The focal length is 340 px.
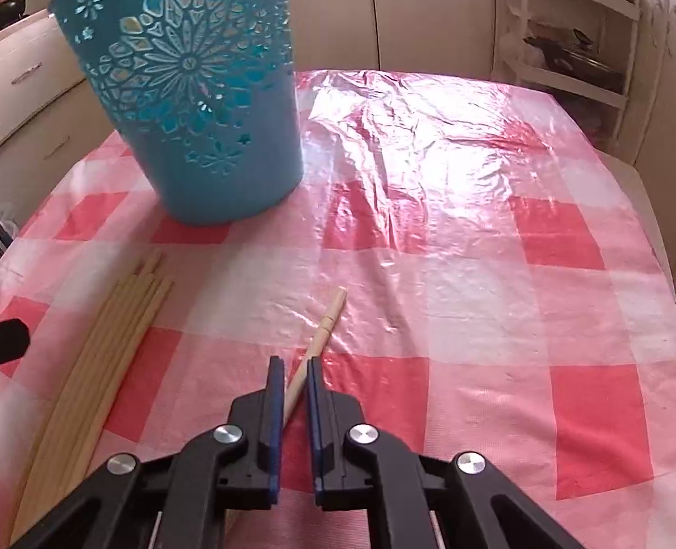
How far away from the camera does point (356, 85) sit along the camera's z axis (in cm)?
31.0

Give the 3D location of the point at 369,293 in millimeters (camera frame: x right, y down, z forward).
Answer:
(14, 8, 152)

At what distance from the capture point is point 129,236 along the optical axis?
194 millimetres

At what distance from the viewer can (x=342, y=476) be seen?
0.07 metres

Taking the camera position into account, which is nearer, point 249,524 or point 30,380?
point 249,524

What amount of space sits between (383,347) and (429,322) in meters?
0.02

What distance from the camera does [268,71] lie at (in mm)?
140

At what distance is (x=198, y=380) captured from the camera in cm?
12.8

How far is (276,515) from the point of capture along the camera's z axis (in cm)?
9.3

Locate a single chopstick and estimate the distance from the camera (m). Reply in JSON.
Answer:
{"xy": [325, 324], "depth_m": 0.143}

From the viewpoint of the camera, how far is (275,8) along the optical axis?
122 millimetres

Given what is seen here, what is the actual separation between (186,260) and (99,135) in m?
1.42

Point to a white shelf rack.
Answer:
(570, 45)

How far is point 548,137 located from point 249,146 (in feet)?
0.80

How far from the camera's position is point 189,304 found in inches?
6.10

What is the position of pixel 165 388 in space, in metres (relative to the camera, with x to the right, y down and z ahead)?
(-0.072, 0.048, 0.126)

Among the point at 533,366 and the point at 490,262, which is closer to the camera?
the point at 533,366

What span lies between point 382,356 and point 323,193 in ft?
0.36
